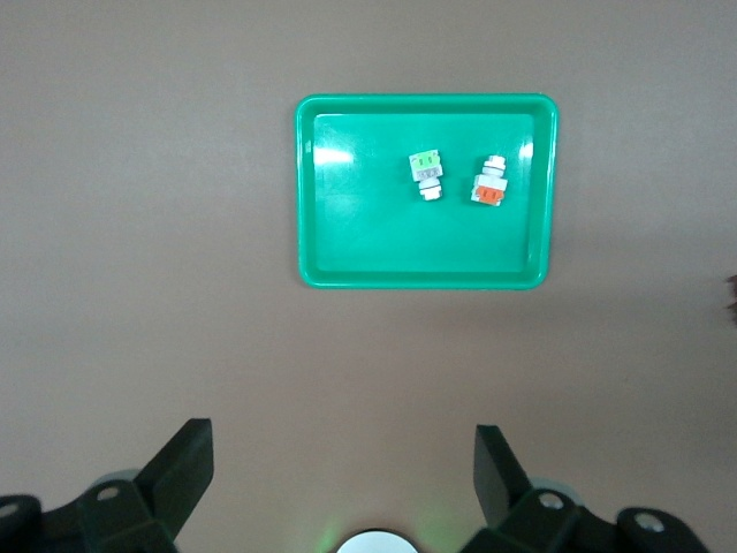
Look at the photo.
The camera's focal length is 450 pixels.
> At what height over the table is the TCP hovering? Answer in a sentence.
I'd estimate 47.5 cm.
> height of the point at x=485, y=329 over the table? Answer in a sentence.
It's 0.0 cm up.
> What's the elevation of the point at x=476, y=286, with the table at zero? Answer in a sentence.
It's 1.9 cm up.
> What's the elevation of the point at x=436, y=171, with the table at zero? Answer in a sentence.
Its height is 3.1 cm.
